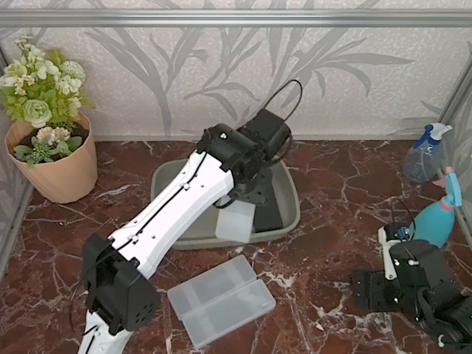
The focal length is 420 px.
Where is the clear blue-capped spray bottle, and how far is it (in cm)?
(421, 164), 116.4 cm
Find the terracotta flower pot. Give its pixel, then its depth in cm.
(72, 175), 95.9 cm
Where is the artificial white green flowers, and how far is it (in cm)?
(42, 93), 92.4 cm
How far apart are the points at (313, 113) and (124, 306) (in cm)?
87.2
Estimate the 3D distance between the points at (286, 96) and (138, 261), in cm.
78.3
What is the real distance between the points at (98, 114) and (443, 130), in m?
0.93
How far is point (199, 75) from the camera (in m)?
1.11
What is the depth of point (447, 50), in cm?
105.4
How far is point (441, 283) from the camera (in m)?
0.57
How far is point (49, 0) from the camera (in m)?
0.95
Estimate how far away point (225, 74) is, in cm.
111.4
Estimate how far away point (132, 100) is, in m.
1.17
